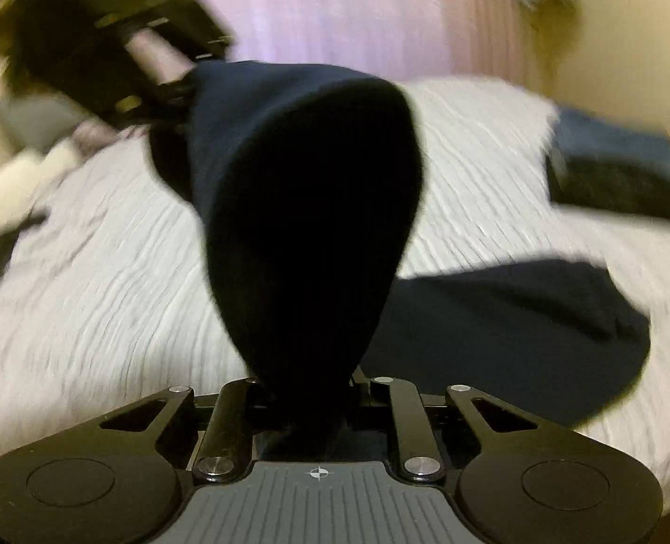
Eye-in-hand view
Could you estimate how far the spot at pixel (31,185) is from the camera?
Looks like 95.9 centimetres.
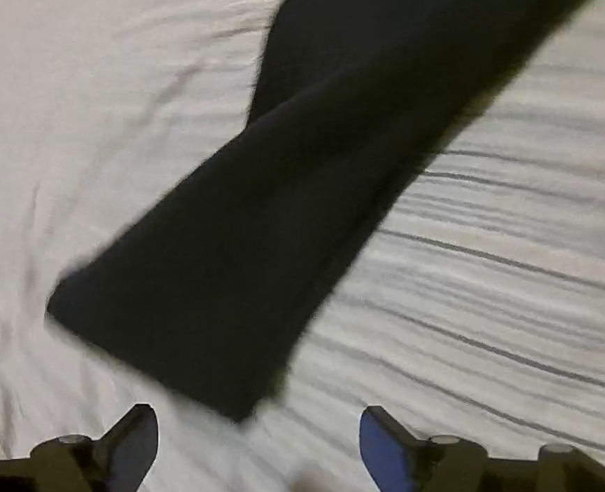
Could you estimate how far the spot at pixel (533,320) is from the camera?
Looks like 13.7 centimetres.
